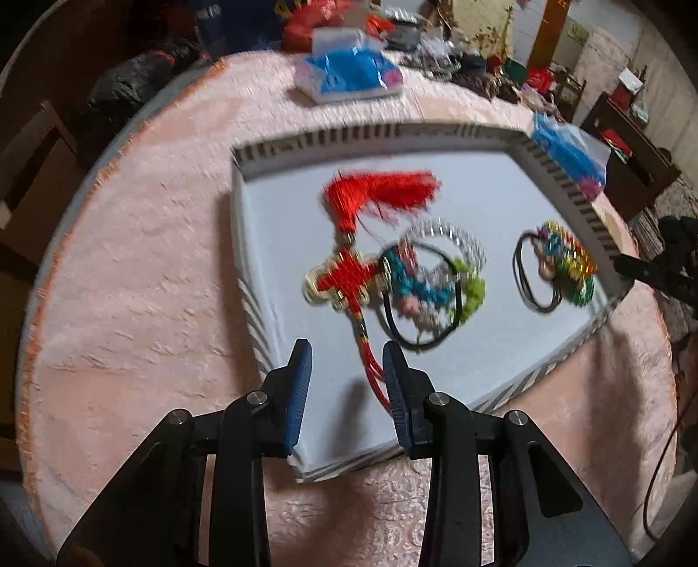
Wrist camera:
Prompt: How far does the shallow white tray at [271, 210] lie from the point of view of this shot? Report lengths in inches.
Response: Approximately 7.6 in.

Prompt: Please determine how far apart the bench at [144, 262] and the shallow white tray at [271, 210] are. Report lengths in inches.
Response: Estimated: 4.4 in.

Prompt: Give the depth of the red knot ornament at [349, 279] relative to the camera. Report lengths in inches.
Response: Roughly 6.5 in from the viewpoint.

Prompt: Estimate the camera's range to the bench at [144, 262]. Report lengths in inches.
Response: Around 6.7 in.

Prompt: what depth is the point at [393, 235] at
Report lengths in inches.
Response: 7.4 in or so.

